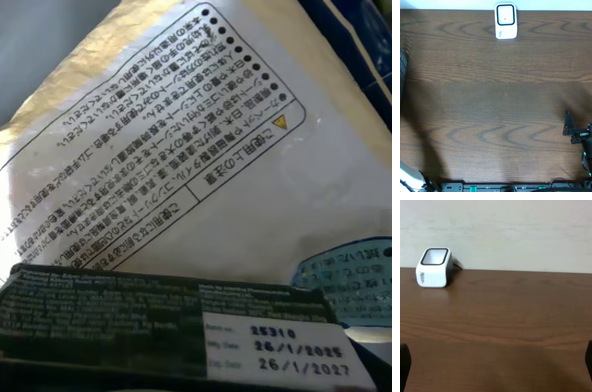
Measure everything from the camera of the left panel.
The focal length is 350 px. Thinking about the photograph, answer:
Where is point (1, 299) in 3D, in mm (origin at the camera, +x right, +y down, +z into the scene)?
(-40, 21, 67)

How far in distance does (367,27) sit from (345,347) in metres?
0.077

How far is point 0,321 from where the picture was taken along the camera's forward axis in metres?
0.063

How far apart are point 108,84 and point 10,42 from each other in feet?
0.135

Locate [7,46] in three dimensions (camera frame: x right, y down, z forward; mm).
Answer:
(-52, -42, 92)

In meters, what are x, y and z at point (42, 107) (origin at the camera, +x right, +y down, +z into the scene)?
(-0.034, -0.020, 0.074)

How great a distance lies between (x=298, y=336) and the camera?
69 mm

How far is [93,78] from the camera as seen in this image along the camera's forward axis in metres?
0.074

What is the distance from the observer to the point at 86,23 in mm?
93

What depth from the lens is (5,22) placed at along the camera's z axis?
9.0 centimetres

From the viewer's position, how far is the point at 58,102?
0.074 meters

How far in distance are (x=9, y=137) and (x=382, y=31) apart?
0.098m

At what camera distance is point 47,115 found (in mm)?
74

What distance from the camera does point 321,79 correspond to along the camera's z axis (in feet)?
0.256

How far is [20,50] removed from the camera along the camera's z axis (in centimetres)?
9.3
